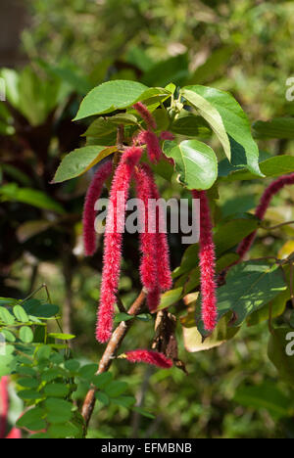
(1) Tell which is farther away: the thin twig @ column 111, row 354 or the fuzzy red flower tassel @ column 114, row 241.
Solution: thin twig
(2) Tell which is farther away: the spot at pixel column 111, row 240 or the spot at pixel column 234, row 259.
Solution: spot at pixel column 234, row 259
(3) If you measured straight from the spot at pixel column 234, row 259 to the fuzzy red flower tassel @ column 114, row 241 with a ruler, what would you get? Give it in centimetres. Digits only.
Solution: 36
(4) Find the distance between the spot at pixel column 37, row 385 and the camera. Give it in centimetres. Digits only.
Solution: 124
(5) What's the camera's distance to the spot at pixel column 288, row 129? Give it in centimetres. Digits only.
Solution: 141
